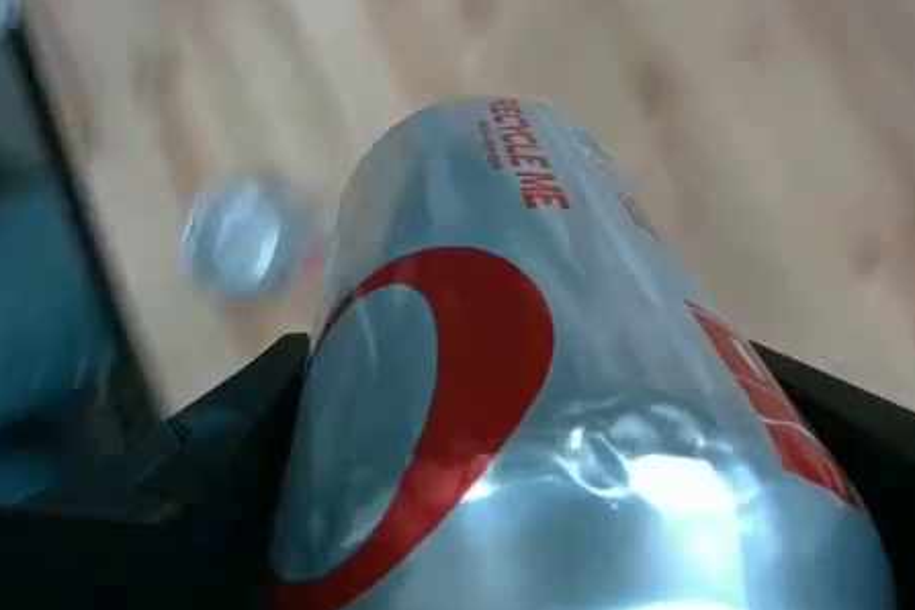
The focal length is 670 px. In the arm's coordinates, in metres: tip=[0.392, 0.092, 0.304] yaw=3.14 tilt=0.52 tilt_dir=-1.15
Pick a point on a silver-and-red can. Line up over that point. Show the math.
Silver-and-red can: at (529, 441)
Going straight down, the gripper lands at: (547, 373)
Gap right in the picture ≈ 0.005 m, ignoring height (the point only appears left of the landing spot because of the viewpoint)
Gap up in the picture ≈ -0.003 m
Picture right, in the arm's axes = (cos(yaw), sin(yaw)) = (cos(3.14), sin(3.14)) = (-1.000, 0.002)
Picture up, in the arm's axes = (-sin(yaw), cos(yaw)) = (-0.002, -1.000)
Move = gap right * picture right + gap up * picture up = 0.005 * (-1.000, 0.002) + (-0.003) * (-0.002, -1.000) = (-0.005, 0.003) m
Target = tip + move = (0.392, 0.092) + (-0.005, 0.003) = (0.387, 0.095) m
Distance to move = sqrt((-0.005)^2 + 0.003^2) = 0.006 m
Lined up before moving (within 0.02 m)? 0.006 < 0.02, so yes
